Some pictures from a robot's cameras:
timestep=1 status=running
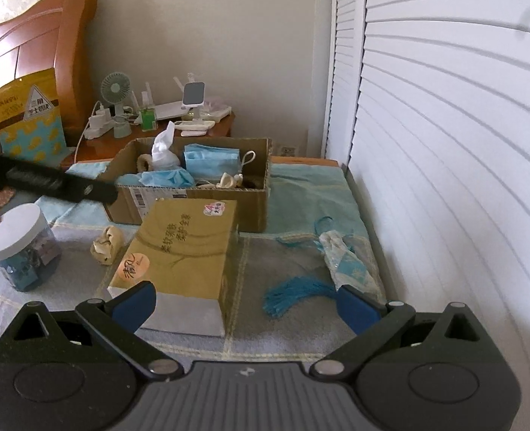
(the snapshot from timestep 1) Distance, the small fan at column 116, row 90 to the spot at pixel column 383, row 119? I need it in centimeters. 77.2
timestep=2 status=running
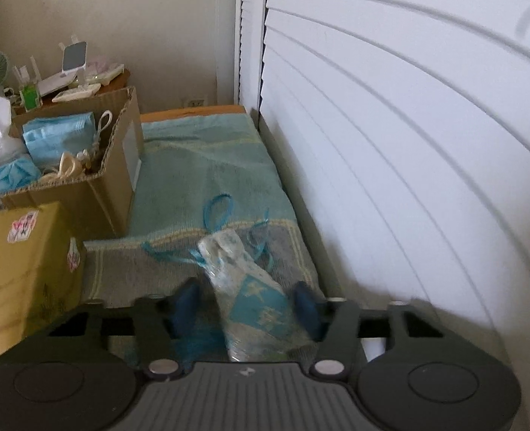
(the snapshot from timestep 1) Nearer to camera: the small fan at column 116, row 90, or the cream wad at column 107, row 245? cream wad
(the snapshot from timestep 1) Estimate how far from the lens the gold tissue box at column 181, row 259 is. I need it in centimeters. 22.5
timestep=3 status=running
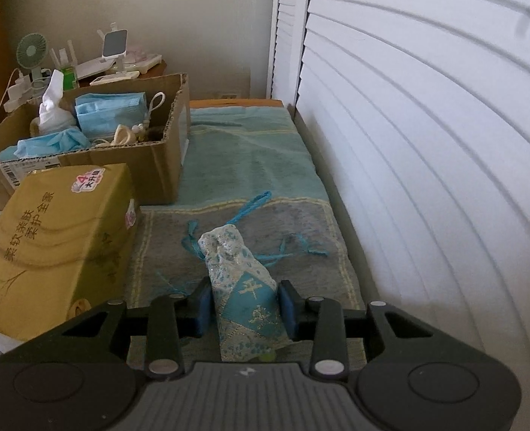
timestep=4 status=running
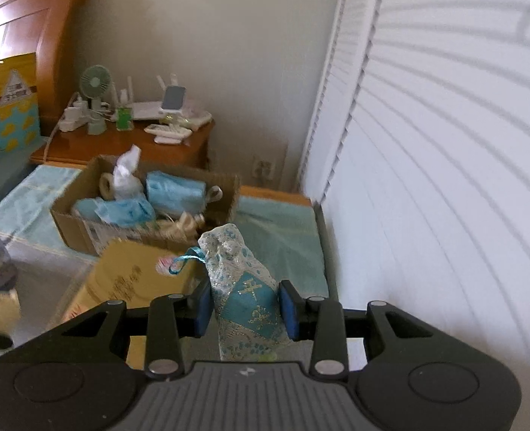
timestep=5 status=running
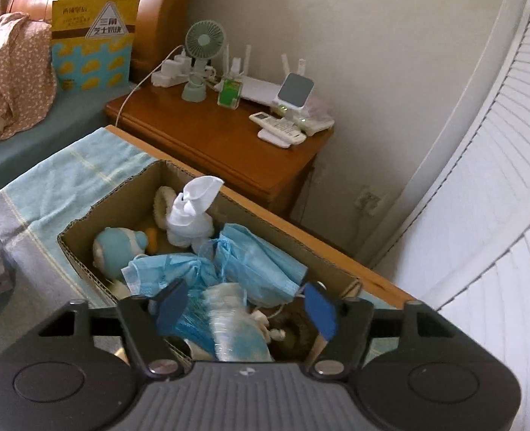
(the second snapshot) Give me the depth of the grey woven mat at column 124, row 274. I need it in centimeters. 17.2
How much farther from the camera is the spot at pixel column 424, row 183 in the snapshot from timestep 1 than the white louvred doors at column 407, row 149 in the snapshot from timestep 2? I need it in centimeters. 12.6
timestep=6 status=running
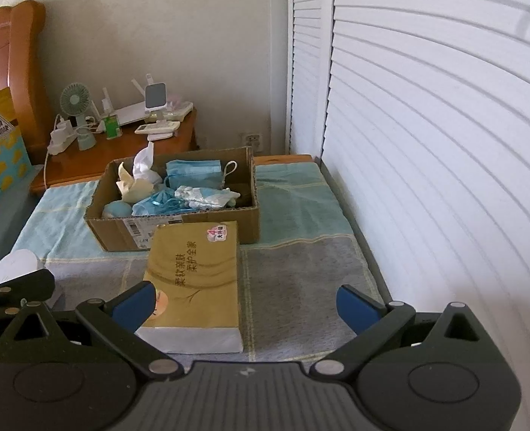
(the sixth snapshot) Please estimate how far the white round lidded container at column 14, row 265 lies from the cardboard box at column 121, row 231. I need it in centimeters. 15.8
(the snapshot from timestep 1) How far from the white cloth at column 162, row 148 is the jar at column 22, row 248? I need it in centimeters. 24.5
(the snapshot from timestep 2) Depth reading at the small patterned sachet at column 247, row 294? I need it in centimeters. 13.6
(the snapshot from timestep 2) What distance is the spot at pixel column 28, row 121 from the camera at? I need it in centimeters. 20.0
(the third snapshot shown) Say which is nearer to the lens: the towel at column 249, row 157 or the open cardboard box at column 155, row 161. open cardboard box
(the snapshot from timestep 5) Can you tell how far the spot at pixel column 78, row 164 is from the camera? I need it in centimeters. 33.5
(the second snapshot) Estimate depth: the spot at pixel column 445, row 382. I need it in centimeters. 4.6
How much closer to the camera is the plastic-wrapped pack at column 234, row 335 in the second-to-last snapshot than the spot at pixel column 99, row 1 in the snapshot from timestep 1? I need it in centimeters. 51.4
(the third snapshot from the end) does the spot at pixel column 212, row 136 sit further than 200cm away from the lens No
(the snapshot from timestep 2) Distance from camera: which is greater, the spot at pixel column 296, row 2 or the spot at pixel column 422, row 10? spot at pixel column 296, row 2
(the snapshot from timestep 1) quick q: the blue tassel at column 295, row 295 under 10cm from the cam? No
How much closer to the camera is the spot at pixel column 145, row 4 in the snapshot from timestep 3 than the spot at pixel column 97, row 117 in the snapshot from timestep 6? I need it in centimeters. 22.2
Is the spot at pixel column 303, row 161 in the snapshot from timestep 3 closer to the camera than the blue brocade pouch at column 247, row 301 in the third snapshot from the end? No
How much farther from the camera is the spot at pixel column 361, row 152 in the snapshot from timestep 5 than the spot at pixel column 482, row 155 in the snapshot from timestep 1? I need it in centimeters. 64.5
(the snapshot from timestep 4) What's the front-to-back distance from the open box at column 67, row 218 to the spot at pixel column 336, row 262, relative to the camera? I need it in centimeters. 10.8
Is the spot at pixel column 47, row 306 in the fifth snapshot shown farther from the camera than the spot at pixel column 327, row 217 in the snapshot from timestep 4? No
